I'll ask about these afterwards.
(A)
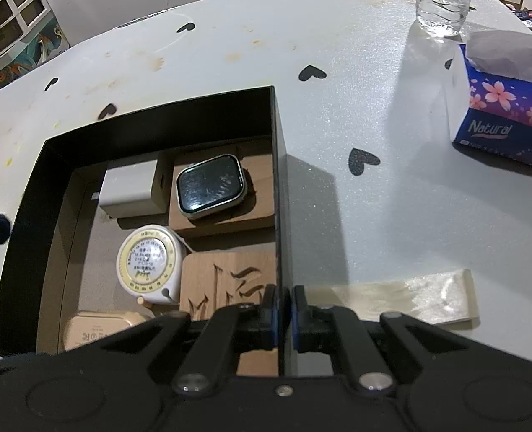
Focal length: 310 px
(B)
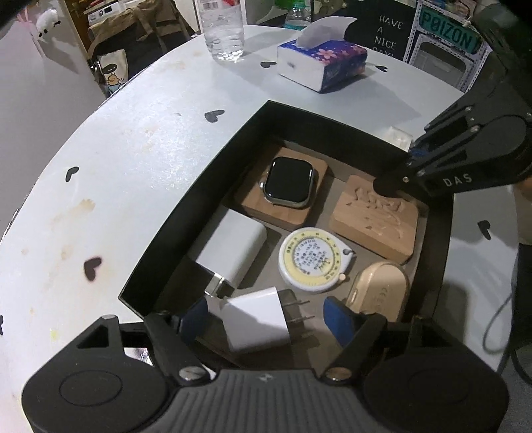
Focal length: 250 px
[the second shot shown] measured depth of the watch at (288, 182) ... 7.7 inches
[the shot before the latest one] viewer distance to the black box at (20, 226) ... 7.1 inches
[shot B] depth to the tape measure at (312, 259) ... 7.3 inches
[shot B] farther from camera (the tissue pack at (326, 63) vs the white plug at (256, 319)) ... the tissue pack
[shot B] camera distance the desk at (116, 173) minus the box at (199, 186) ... 3.7 inches
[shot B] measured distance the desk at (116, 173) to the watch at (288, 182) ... 8.5 inches
